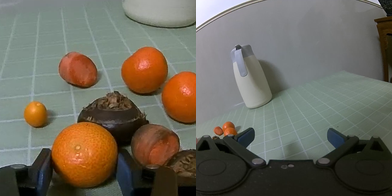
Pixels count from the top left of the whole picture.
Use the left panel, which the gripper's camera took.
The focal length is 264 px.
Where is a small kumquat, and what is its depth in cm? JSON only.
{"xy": [35, 114], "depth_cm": 19.6}
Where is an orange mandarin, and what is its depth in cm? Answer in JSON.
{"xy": [84, 154], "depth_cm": 13.2}
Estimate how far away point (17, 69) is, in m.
0.282
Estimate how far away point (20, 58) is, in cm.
30.2
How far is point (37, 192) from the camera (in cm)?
9.9
